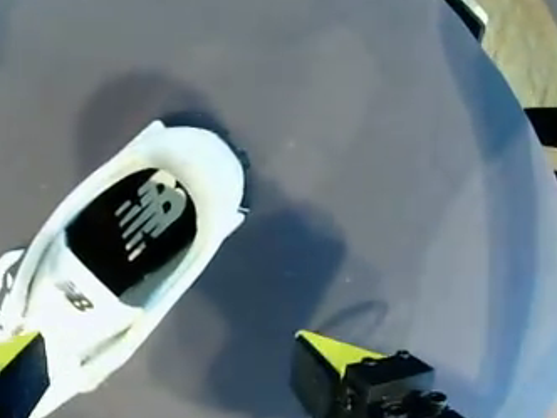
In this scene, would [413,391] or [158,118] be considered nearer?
[413,391]

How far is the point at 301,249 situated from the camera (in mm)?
271

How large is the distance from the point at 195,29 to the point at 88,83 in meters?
0.089

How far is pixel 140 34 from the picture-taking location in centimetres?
22.2

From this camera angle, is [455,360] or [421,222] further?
[455,360]

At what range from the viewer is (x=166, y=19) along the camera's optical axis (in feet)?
0.742

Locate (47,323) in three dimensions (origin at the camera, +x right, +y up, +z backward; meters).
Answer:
(-0.115, -0.061, -0.148)

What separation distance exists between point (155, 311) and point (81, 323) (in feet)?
0.129

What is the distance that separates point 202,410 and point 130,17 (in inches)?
12.80

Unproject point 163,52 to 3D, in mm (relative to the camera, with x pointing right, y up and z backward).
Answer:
(-77, 113, -228)

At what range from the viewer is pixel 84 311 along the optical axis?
0.495 ft

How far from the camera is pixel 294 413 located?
291 mm

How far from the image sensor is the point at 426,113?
291 mm

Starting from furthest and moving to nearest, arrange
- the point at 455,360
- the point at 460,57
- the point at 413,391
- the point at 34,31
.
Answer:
the point at 455,360 > the point at 460,57 > the point at 34,31 > the point at 413,391

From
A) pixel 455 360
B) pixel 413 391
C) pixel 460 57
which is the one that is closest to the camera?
pixel 413 391

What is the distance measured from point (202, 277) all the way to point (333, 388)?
0.181 meters

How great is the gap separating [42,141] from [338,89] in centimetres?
22.8

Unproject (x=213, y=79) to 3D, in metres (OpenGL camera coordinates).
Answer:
(-0.043, 0.093, -0.240)

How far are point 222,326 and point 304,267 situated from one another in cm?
7.7

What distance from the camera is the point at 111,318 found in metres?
0.154

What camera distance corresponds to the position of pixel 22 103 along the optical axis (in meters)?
0.203

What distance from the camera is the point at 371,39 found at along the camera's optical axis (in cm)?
27.1

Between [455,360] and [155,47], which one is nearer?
[155,47]
